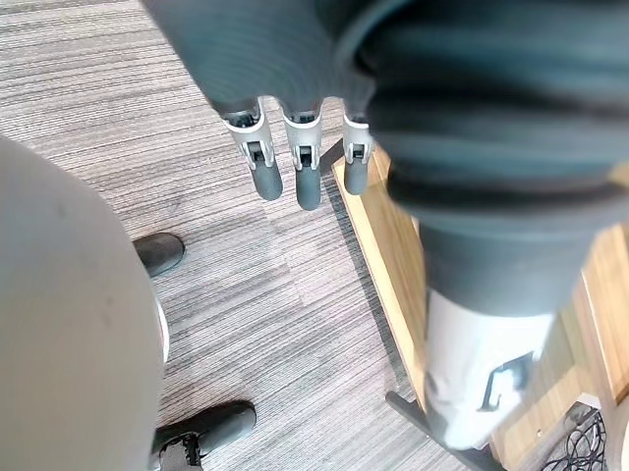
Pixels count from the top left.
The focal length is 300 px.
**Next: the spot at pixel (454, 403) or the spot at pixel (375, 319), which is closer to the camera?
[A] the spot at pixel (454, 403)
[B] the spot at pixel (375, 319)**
A

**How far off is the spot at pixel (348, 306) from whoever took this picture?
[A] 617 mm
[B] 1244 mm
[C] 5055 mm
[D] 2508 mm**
A

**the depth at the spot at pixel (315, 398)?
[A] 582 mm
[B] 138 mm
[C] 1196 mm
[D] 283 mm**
A

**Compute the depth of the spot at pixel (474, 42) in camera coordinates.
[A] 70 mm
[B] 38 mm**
B

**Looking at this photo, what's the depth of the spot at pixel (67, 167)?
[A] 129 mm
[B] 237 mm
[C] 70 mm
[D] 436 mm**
D

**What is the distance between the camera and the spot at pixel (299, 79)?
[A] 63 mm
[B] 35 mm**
A

